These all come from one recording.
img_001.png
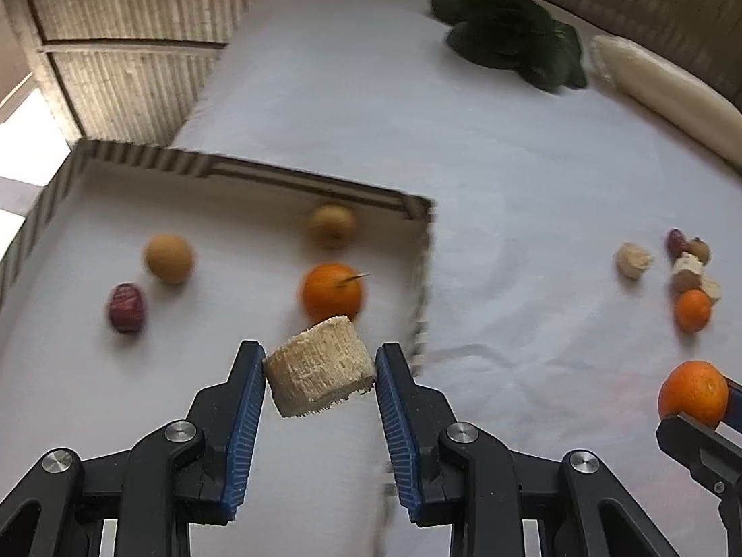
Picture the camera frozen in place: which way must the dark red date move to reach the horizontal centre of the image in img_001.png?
right
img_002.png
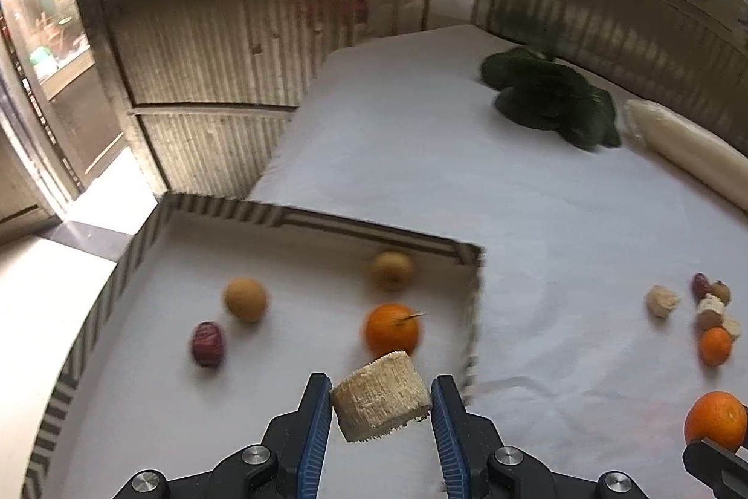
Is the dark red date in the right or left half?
left
